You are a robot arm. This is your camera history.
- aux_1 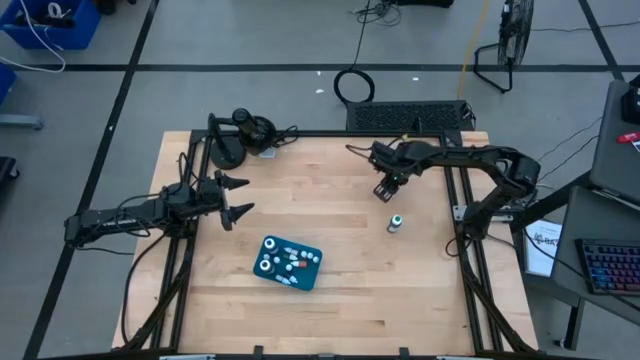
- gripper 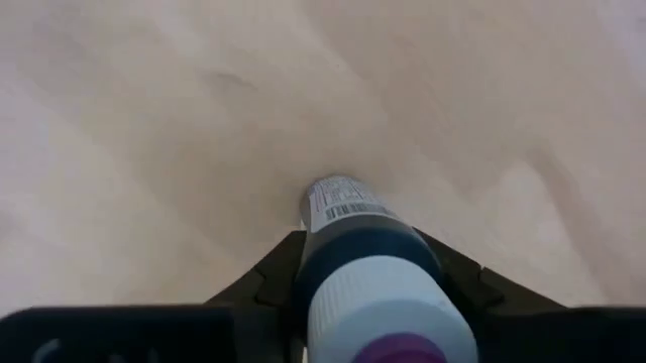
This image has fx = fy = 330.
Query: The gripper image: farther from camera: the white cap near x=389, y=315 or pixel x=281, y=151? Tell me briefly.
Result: Probably pixel x=281, y=151.
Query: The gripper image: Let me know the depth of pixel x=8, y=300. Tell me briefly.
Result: I'd say 14.1 centimetres.
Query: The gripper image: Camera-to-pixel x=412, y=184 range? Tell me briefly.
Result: 15.0 centimetres from the camera.
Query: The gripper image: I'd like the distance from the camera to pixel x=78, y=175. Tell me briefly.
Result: Around 13.2 centimetres.
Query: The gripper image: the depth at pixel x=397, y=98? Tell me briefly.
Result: Roughly 14.0 centimetres.
